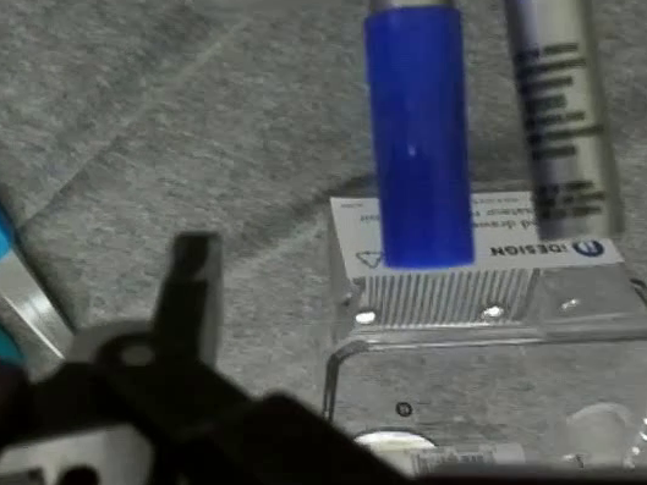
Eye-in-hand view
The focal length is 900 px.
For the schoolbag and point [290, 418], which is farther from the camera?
Not in this picture
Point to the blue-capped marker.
[423, 121]
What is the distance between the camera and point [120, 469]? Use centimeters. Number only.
11.6
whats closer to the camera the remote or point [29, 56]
Can't see any remote
